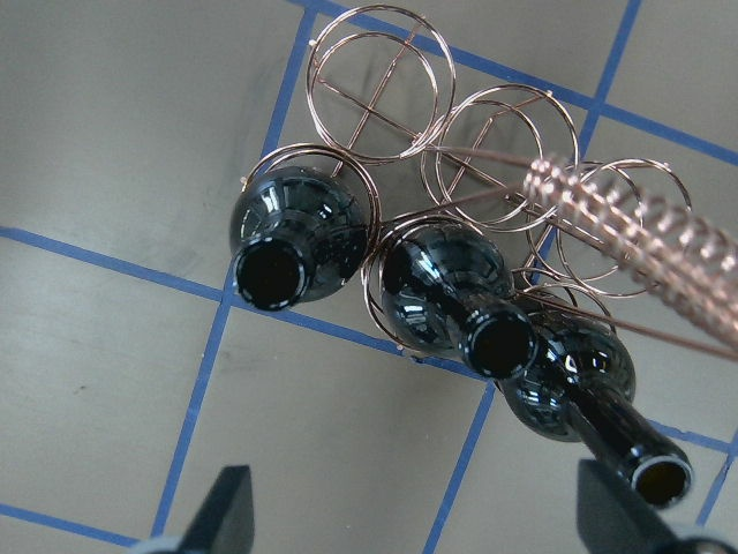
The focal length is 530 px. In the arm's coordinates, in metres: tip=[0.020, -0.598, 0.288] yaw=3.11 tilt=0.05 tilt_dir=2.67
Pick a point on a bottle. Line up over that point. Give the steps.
Bottle: at (446, 279)
Spot straight below the gripper: (370, 308)
Gap right in the picture ≈ 0.030 m
Gap up in the picture ≈ 0.046 m
Picture right, in the arm's axes = (cos(yaw), sin(yaw)) = (cos(3.11), sin(3.11)) = (-1.000, 0.032)
Picture up, in the arm's axes = (-sin(yaw), cos(yaw)) = (-0.032, -1.000)
Move = gap right · picture right + gap up · picture up = 0.030 · (-1.000, 0.032) + 0.046 · (-0.032, -1.000) = (-0.031, -0.045) m
Goal = tip + move = (0.020, -0.598) + (-0.031, -0.045) = (-0.011, -0.643) m
Distance to move = √((-0.031)² + (-0.045)²) = 0.055 m
Lined up before moving (within 0.02 m)? 0.055 ≥ 0.02, so no
